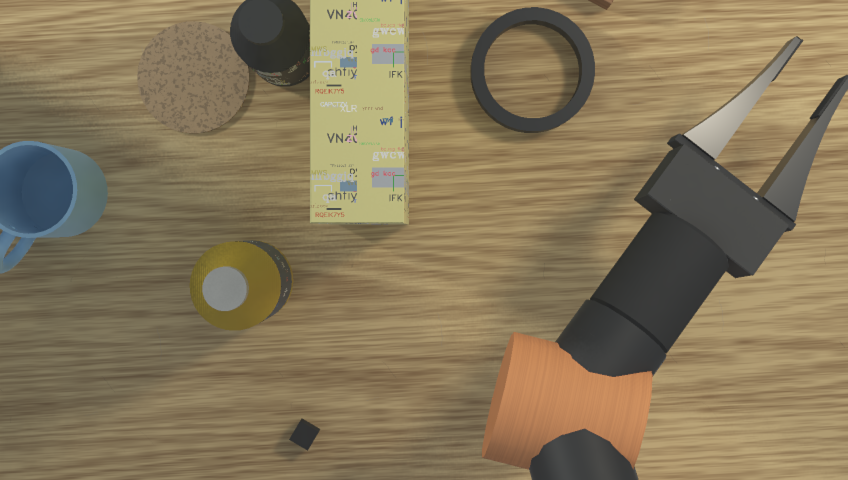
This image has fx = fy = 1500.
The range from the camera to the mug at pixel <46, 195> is 1183 mm.
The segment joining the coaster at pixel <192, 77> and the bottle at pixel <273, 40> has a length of 185 mm.
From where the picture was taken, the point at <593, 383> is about 976 mm away.
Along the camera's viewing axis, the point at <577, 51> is 1169 mm out.
